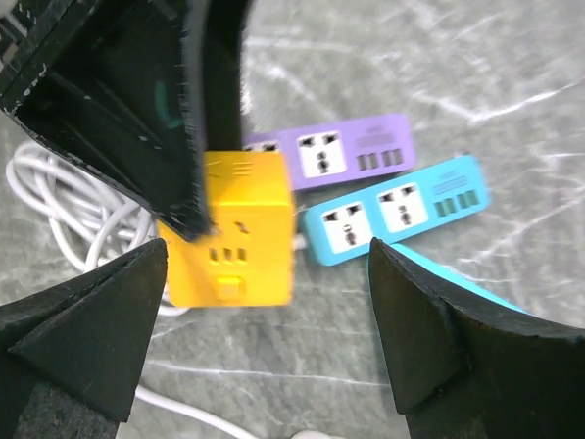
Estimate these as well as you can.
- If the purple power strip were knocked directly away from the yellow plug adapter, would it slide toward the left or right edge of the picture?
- Right
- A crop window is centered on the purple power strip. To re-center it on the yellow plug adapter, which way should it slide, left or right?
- Left
